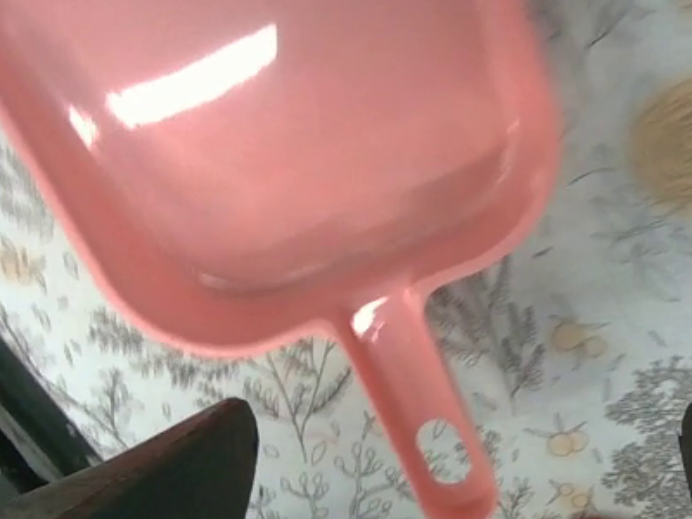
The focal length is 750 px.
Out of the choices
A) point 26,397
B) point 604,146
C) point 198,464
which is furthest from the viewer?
point 26,397

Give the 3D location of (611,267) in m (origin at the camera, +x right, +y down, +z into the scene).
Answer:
(0.090, 0.002, 0.244)

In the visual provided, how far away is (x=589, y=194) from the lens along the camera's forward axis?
235mm

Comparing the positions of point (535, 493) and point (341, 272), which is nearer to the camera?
point (341, 272)

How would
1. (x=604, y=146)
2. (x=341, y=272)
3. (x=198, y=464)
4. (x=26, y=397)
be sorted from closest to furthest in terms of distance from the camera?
(x=198, y=464) → (x=604, y=146) → (x=341, y=272) → (x=26, y=397)

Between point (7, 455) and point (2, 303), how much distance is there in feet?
0.213

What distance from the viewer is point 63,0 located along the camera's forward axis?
0.226 m

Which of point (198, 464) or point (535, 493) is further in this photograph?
point (535, 493)

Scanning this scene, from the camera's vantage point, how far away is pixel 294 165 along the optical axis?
0.239 metres

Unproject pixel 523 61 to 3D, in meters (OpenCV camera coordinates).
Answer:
(0.053, -0.059, 0.221)

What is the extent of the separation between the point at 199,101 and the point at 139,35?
23 mm

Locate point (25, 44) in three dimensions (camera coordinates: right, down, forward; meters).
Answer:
(-0.088, -0.059, 0.231)

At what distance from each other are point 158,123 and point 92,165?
2.5 cm

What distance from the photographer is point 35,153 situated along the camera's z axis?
0.231 meters

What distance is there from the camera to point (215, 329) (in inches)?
9.29

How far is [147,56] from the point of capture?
230 millimetres

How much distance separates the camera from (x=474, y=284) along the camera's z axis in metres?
0.251

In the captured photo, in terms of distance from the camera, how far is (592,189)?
0.235m

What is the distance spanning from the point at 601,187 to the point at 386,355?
0.087m

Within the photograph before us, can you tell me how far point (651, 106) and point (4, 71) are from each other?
18.9cm

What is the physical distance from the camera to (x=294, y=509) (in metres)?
0.294

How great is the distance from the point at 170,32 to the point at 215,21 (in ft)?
0.043

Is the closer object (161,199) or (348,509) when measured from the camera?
(161,199)
